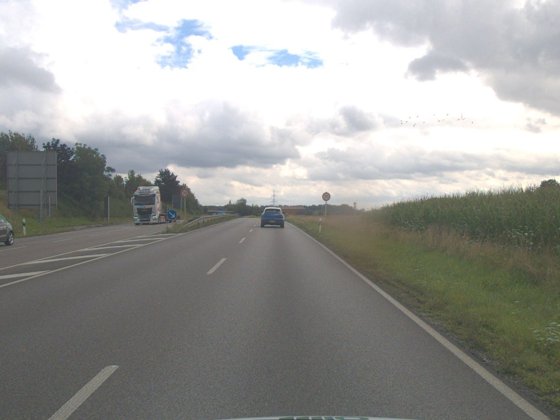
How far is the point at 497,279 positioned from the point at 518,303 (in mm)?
2547

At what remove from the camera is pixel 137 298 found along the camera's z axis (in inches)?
381

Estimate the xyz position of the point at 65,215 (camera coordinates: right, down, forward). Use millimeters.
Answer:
(-25119, 613, 66812)

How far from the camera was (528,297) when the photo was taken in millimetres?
10633

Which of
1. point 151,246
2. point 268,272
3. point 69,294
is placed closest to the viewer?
point 69,294

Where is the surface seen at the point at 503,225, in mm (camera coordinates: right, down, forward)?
(6999, 474, 17554)

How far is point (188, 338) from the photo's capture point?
670cm

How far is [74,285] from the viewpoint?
11.3 meters

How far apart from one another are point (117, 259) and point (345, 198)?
26.3 m

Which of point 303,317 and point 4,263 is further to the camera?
point 4,263

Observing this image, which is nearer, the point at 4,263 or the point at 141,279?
the point at 141,279

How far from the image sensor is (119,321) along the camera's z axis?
7.74 m

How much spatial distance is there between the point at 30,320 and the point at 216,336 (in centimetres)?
288

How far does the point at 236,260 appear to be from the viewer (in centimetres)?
1652

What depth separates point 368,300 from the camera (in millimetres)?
9708

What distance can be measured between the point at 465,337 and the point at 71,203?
7181cm

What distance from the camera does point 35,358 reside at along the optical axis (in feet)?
19.3

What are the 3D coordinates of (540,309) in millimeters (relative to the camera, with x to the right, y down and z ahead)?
(4426, 1616, 9517)

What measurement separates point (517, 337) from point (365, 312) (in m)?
2.40

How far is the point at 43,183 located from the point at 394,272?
1488 inches

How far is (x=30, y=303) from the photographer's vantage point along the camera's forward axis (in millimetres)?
9203

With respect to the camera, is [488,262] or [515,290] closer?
[515,290]

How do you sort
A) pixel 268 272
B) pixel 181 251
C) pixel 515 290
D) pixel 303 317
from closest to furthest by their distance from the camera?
pixel 303 317, pixel 515 290, pixel 268 272, pixel 181 251
